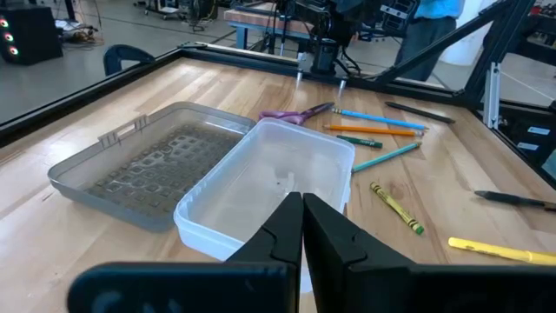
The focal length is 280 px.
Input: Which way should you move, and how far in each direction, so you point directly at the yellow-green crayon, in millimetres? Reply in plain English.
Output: Slide 132 millimetres right and 113 millimetres down.
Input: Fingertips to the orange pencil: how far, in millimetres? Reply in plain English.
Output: 389 millimetres in a straight line.
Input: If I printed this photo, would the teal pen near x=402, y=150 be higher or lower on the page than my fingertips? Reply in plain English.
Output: The teal pen near x=402, y=150 is higher in the photo.
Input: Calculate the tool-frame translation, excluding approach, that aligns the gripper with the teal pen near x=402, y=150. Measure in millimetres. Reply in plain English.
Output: Move 179 millimetres right and 81 millimetres down.
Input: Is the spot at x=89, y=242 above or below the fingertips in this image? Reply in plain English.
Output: The spot at x=89, y=242 appears below the fingertips in the image.
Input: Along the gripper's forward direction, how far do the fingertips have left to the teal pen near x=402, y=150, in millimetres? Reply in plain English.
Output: It's 319 millimetres.
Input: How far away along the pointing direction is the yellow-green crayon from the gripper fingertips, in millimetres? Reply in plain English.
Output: Approx. 169 millimetres.
